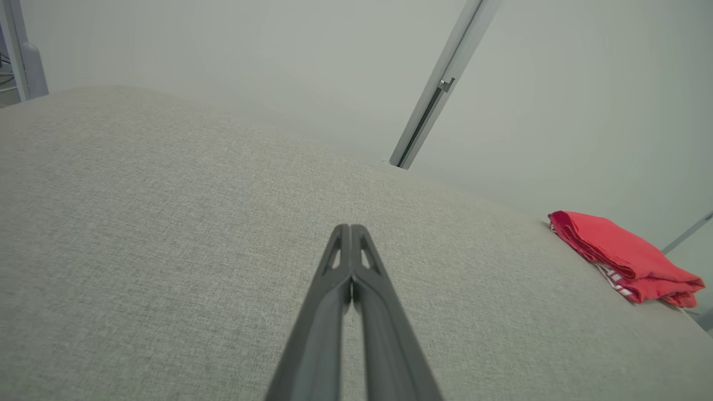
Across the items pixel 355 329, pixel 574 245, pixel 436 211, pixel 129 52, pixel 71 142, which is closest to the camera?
pixel 355 329

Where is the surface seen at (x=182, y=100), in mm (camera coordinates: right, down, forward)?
(-256, -166, 393)

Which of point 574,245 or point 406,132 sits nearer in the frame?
point 574,245

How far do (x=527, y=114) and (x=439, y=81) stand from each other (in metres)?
0.249

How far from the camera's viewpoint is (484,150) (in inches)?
29.82

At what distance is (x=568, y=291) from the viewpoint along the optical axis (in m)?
0.323

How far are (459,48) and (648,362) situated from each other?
0.656 meters

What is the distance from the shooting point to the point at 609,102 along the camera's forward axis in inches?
26.04

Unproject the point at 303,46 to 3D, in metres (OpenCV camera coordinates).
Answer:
(-0.126, -0.394, 0.636)

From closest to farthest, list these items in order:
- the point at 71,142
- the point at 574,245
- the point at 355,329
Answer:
the point at 355,329 < the point at 71,142 < the point at 574,245

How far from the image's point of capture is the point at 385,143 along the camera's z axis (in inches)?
30.22

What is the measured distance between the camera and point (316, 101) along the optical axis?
0.708 meters

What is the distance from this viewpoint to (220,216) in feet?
0.738

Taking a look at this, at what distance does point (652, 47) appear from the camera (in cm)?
58.4

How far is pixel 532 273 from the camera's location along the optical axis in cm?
32.6

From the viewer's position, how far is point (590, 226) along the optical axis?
18.43 inches

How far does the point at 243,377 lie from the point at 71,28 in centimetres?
96.2

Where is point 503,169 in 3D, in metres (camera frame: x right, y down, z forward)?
(0.425, -0.128, 0.785)

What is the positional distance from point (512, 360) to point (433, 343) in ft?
0.241

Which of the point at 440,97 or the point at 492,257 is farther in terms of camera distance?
the point at 440,97

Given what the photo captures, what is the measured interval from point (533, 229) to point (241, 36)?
74.2cm

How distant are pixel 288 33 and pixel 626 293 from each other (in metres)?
0.802

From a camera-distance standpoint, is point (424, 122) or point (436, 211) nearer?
point (436, 211)
